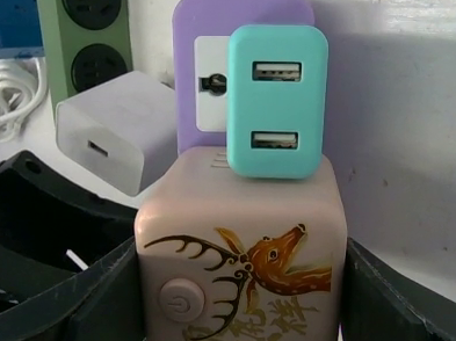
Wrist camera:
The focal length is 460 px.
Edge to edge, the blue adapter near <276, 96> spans 26 mm.
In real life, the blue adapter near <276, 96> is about 40 mm long.
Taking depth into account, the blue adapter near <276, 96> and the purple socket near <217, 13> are 44 mm apart.
